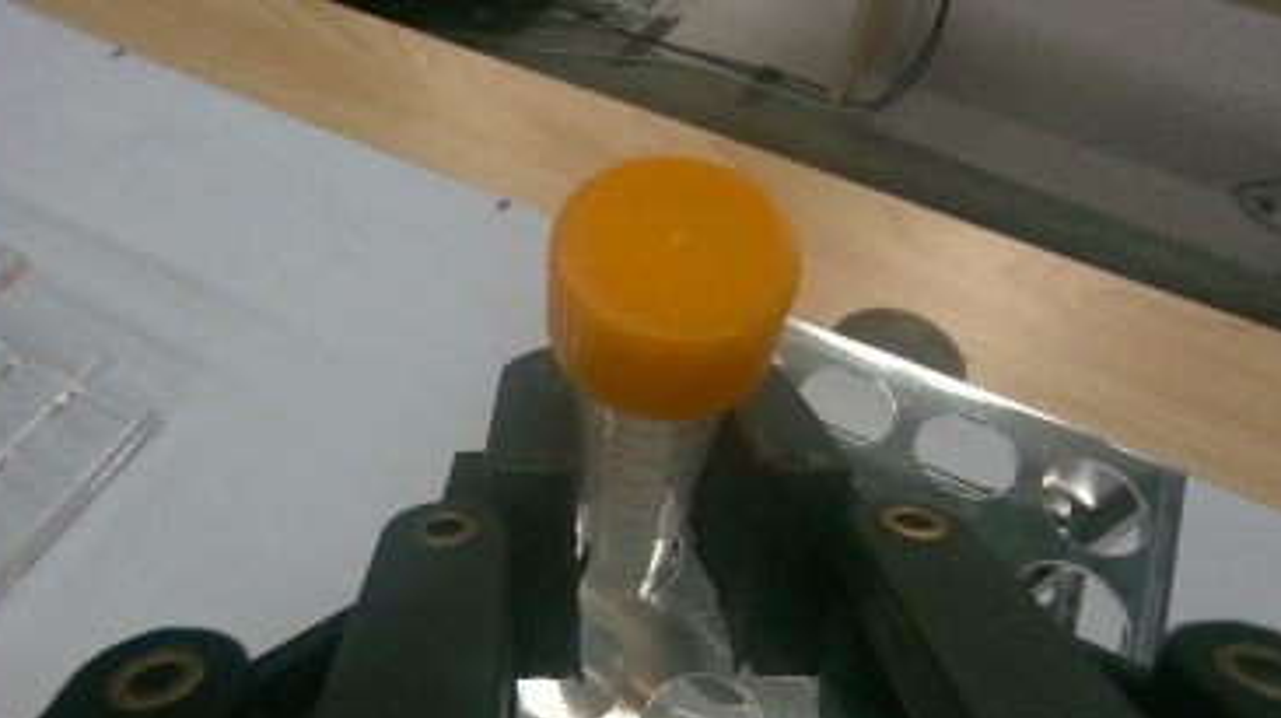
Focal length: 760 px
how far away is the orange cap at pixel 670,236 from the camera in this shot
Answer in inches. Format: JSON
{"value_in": 2.3}
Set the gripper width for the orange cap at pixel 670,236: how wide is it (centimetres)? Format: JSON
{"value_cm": 1.8}
